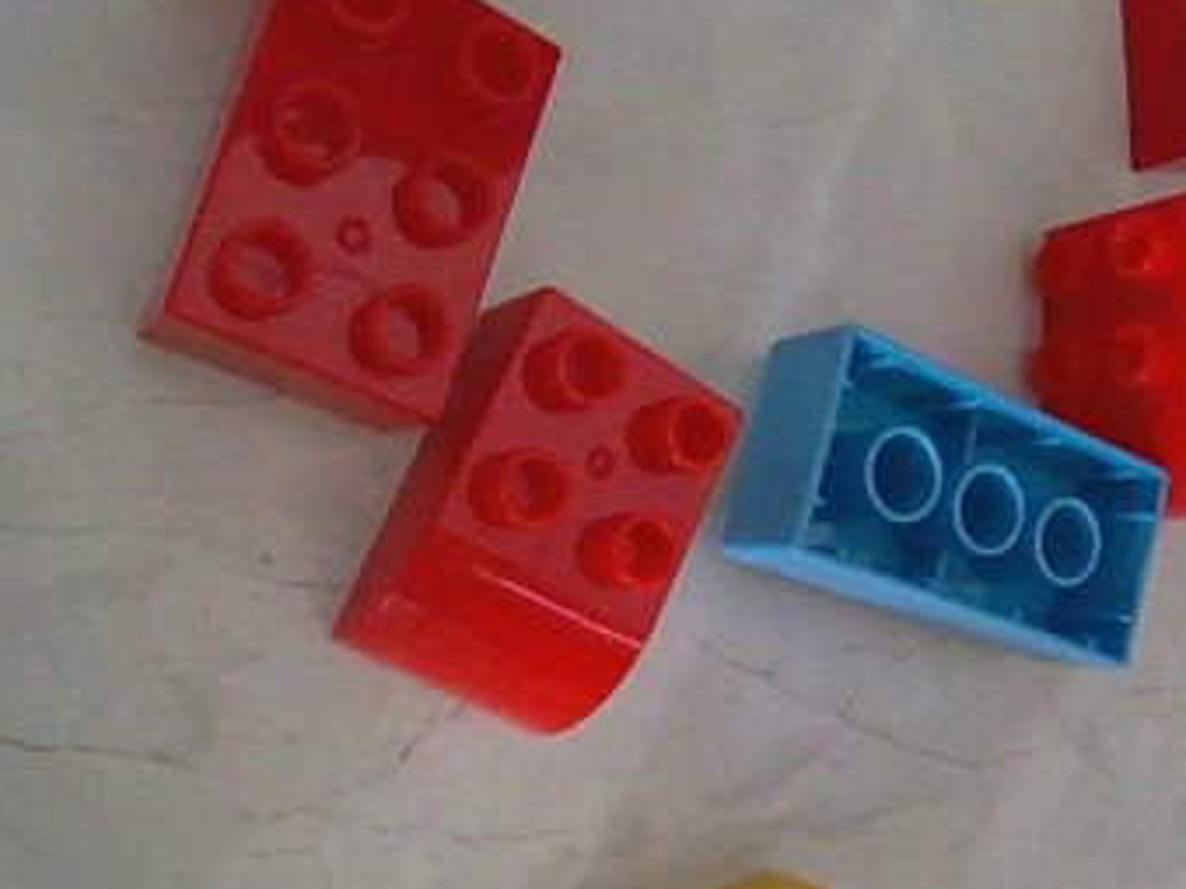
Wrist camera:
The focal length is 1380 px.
> If a laser pointer held at the red lego near (519,572) put its dot on the blue brick near (907,491), in which direction across the image was it shining, right or left?
right
> In the camera's view, which way would the blue brick near (907,491) need to slide to line up with the red lego near (519,572): right or left?
left
